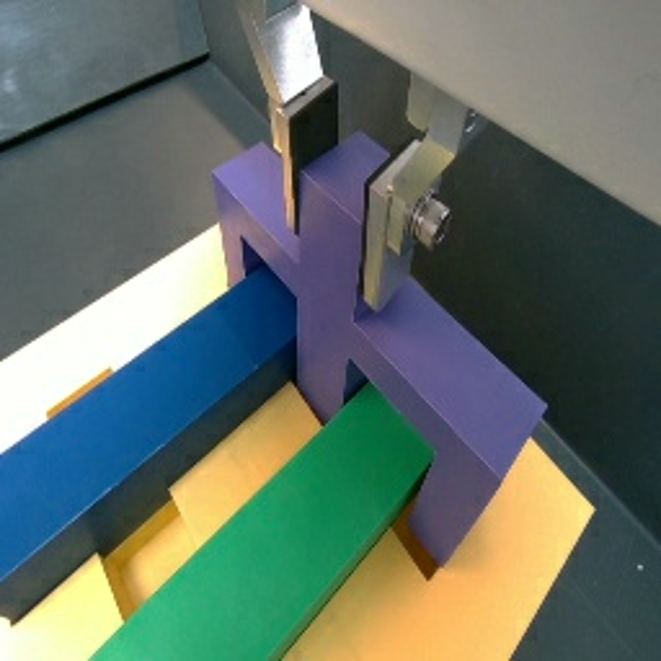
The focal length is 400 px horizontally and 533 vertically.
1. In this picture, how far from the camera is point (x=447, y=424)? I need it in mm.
129mm.
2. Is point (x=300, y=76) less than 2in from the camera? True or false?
False.
